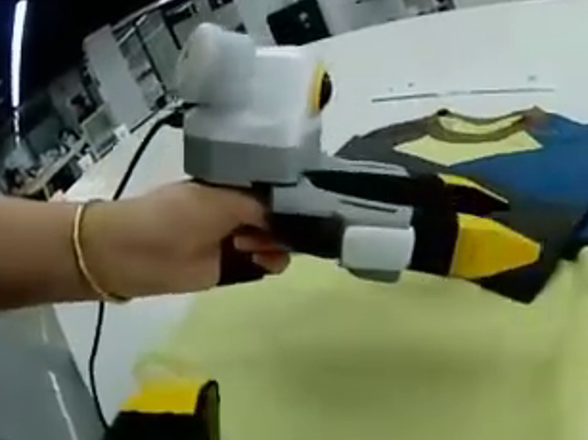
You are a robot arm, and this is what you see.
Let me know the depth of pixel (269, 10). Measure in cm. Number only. 298.5
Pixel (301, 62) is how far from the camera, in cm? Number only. 17.9
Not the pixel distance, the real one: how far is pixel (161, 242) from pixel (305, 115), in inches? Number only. 3.7
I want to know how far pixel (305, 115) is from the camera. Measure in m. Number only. 0.183
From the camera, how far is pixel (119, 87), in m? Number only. 5.735
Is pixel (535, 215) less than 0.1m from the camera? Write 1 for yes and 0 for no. 0
